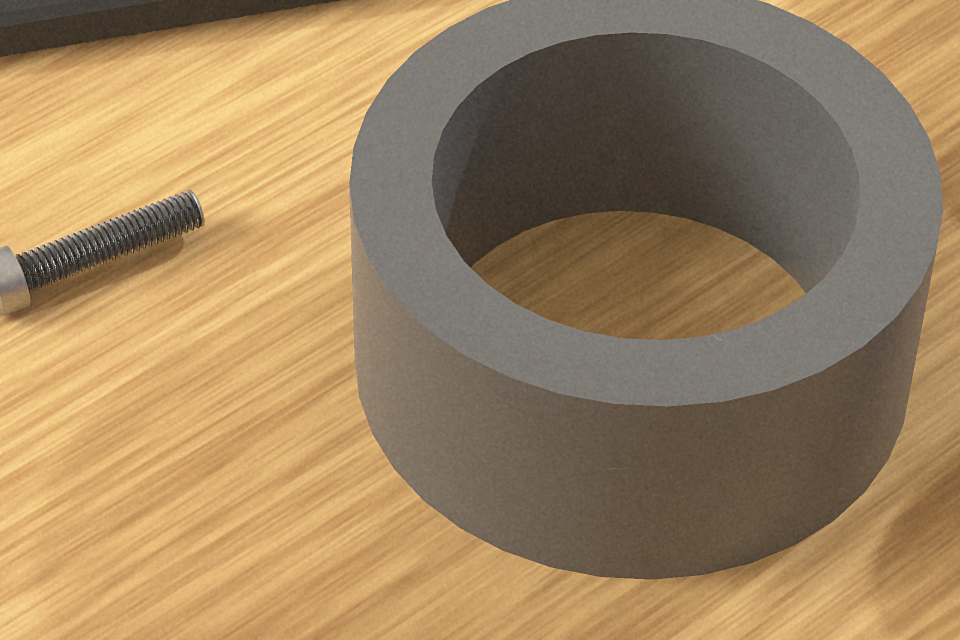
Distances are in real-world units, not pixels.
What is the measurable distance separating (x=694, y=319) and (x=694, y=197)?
2.7cm

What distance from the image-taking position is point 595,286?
0.568m

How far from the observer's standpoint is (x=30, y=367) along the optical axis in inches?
21.75

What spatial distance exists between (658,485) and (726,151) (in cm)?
8.8

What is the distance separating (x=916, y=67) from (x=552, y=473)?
154 mm

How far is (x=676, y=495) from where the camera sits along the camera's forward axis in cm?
50.4

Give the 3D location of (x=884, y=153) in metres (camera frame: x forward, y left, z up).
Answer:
(0.525, -0.072, 0.030)

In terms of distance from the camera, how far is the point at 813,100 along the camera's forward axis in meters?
0.535

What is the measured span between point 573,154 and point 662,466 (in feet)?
0.298

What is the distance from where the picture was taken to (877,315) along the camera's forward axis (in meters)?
0.499

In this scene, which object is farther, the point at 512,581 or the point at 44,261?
the point at 44,261

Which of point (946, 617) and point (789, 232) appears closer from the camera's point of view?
point (946, 617)

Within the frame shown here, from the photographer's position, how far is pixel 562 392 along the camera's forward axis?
0.487 meters

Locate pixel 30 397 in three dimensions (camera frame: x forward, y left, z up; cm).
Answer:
(54.8, 8.4, -1.4)

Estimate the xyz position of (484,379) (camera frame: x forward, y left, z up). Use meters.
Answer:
(0.494, -0.001, -0.010)

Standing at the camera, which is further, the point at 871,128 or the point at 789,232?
the point at 789,232

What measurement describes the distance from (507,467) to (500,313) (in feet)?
0.092

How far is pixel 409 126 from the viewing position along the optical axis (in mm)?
528

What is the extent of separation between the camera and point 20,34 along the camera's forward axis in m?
0.603

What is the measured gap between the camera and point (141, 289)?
0.566 m

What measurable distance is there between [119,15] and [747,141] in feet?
0.451
